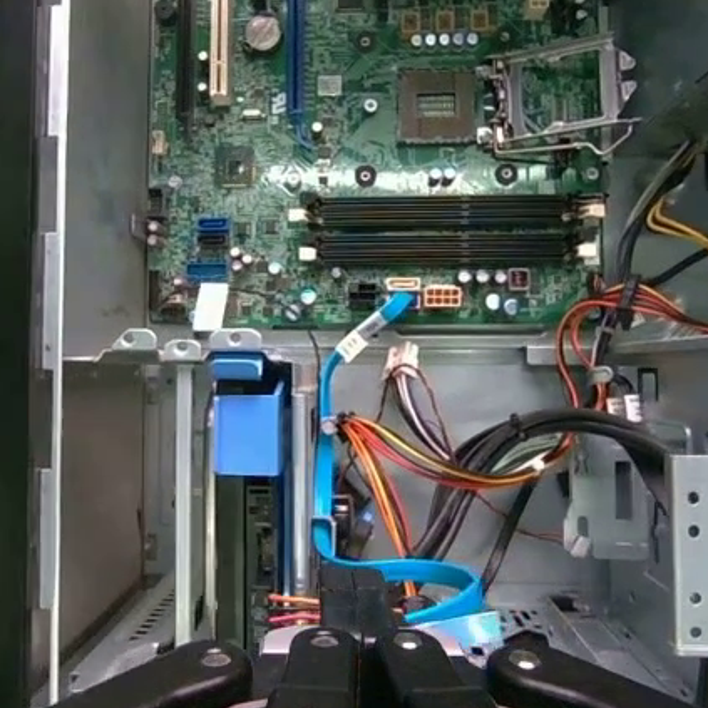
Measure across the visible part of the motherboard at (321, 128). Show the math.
Physical size ≈ 24.6 cm
Edges: (153, 128), (623, 128)
Size in pixels = 623 − 153 = 470 px
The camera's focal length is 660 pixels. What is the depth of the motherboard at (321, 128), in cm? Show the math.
Depth = focal length × physical size / size in pixels = 660 × 24.6 / 470 = 34.5 cm
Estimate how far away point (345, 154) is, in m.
0.36
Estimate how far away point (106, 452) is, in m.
0.31
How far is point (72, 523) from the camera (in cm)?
26.9
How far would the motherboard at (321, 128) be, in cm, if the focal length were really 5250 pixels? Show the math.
Depth = focal length × physical size / size in pixels = 5250 × 24.6 / 470 = 274.8 cm
